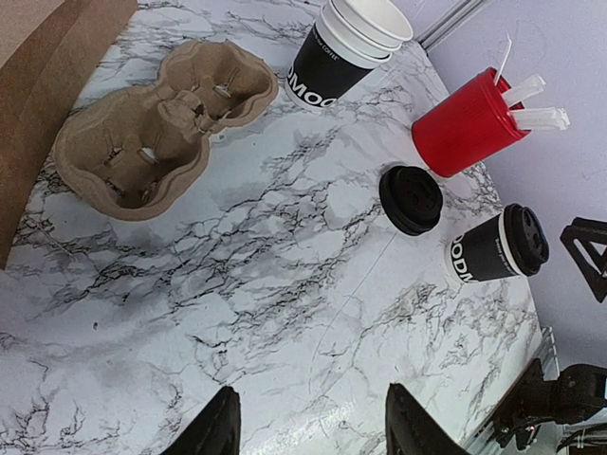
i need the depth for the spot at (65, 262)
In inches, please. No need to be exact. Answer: Its depth is about 7 inches.
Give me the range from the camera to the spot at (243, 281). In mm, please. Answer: Around 257 millimeters.
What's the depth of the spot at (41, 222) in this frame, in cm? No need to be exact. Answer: Somewhere near 19 centimeters.
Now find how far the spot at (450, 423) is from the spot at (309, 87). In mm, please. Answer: Roughly 425 millimeters in a straight line.
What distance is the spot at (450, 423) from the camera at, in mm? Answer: That's 319 millimeters.
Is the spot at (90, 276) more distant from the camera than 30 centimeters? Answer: no
